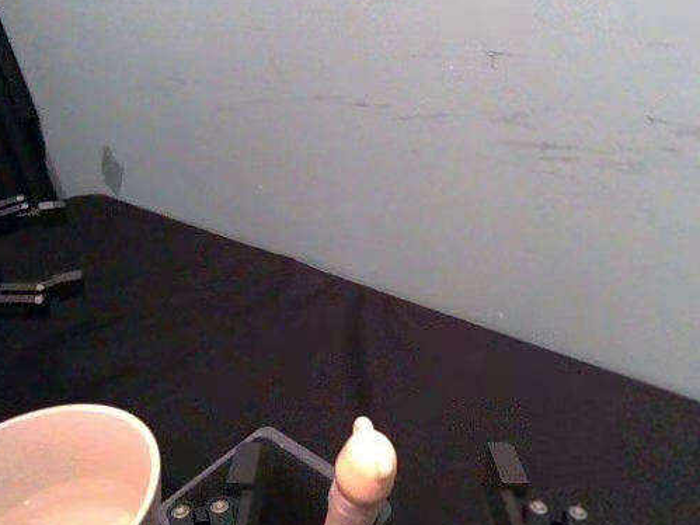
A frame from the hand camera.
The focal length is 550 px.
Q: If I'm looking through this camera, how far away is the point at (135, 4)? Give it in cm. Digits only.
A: 62
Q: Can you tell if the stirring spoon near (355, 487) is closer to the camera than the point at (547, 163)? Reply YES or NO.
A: YES
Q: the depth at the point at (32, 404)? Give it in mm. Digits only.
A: 424
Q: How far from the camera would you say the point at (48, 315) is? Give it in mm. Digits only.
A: 358
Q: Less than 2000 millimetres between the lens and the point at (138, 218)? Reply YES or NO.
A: YES
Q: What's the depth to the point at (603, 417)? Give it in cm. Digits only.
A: 37
